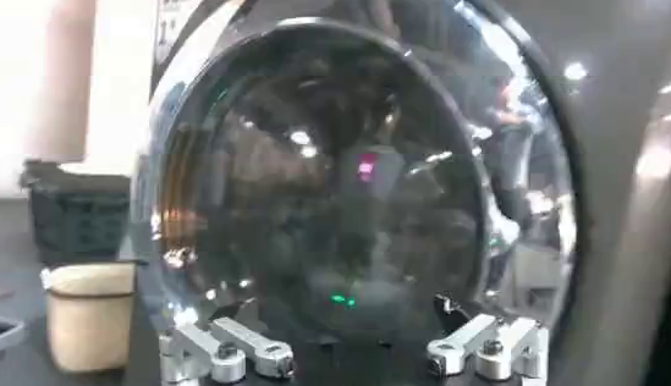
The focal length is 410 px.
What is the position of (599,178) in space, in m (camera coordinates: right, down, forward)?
(0.220, -0.012, 0.339)

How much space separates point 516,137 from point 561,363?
209 mm

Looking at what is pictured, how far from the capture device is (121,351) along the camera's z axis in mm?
1045

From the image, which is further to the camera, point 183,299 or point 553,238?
point 183,299

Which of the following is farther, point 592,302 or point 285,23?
point 285,23

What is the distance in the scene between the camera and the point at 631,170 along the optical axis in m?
0.330

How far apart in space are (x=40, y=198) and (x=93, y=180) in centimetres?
21.0

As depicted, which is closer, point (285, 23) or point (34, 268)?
point (285, 23)

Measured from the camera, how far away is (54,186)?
1.573m

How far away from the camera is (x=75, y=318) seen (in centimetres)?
97.2

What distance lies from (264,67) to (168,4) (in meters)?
0.183

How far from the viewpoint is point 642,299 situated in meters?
0.349

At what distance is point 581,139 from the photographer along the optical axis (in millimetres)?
344

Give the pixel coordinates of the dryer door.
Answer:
(337, 186)

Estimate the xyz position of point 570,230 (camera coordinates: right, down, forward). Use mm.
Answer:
(200, 32, 345)

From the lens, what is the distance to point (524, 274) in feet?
1.179

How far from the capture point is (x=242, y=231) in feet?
1.963

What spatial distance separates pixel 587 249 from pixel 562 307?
0.178ft
